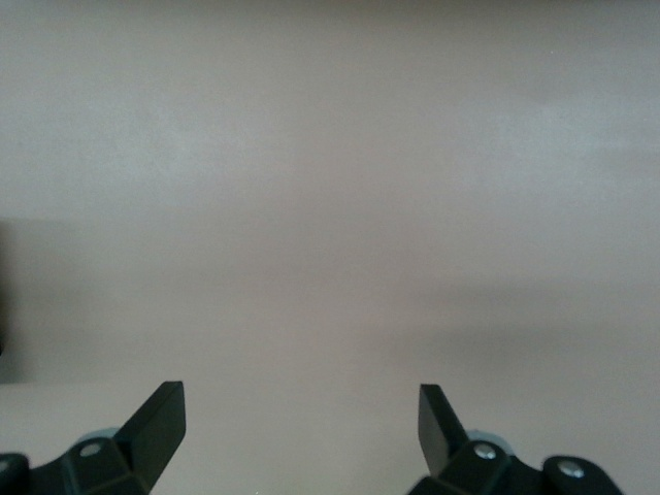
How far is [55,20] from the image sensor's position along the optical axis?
546 mm

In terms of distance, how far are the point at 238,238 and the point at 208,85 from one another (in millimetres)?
221

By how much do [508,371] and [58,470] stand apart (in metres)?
0.636

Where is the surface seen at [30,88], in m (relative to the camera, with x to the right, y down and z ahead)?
(-0.425, -0.227, 0.557)

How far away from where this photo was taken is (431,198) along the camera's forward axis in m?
0.585

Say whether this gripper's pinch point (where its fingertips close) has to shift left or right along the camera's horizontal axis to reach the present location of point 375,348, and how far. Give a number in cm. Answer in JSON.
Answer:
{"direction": "right", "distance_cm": 7.7}

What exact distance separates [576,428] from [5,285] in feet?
2.991

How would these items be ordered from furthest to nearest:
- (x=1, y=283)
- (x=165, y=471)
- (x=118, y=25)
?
1. (x=165, y=471)
2. (x=1, y=283)
3. (x=118, y=25)

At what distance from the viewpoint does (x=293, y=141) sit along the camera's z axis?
0.572 metres

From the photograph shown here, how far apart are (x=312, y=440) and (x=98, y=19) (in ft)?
2.272

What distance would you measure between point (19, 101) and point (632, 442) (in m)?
1.065

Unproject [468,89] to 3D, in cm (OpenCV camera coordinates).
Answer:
(19.4, -22.8, 56.7)

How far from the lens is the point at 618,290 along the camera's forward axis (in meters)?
0.606

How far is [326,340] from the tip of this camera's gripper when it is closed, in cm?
45.2

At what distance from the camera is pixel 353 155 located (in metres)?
0.576

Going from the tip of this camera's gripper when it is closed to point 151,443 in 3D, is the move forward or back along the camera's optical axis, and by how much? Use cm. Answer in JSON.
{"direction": "back", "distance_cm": 4.1}

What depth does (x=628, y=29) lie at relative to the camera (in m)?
0.559

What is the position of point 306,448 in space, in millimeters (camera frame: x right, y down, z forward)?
(-41, 316, 631)

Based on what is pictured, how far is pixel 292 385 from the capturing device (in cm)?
61.7

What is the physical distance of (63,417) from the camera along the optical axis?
618 mm

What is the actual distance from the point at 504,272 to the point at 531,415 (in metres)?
0.237

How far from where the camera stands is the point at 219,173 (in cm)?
57.5

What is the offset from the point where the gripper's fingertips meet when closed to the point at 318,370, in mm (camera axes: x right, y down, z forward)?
(-12, 128, 451)

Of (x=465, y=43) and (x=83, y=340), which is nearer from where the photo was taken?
(x=465, y=43)

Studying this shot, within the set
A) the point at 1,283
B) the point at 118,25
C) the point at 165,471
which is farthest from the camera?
the point at 165,471

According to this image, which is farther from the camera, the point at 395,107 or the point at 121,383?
the point at 121,383

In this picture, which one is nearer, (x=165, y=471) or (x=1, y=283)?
(x=1, y=283)
